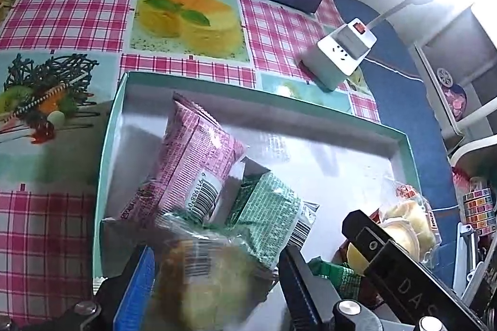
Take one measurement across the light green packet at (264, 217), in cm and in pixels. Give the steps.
Real span ≈ 5.5 cm
Edges: (236, 197), (302, 245)
Apparent span = sqrt((302 - 236)^2 + (245 - 197)^2) = 82 px
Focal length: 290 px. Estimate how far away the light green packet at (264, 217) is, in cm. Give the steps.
Distance = focal length * real span / apparent span = 290 * 5.5 / 82 = 19.5 cm
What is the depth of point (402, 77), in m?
0.380
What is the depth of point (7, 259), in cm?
15.1
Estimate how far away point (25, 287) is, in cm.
14.9
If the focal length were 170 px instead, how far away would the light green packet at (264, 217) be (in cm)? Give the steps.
Distance = focal length * real span / apparent span = 170 * 5.5 / 82 = 11.4 cm
